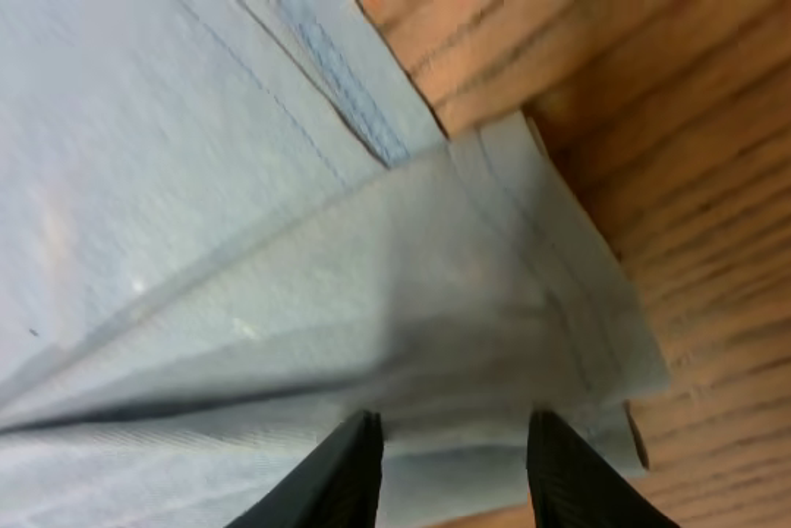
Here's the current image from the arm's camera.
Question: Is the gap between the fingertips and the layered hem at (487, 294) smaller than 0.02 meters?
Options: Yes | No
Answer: No

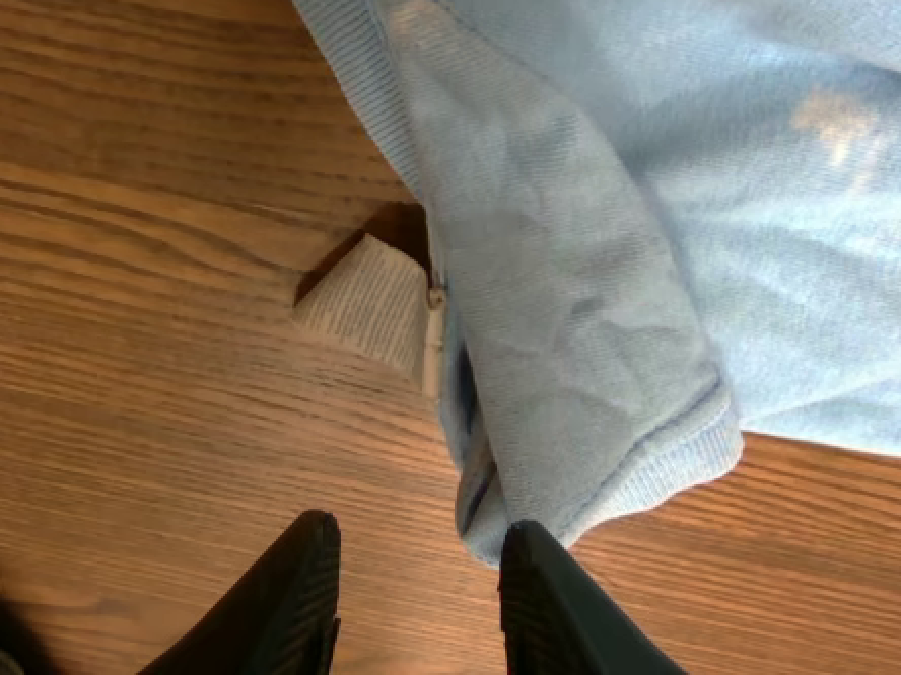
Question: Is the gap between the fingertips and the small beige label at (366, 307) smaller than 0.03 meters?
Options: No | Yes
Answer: No

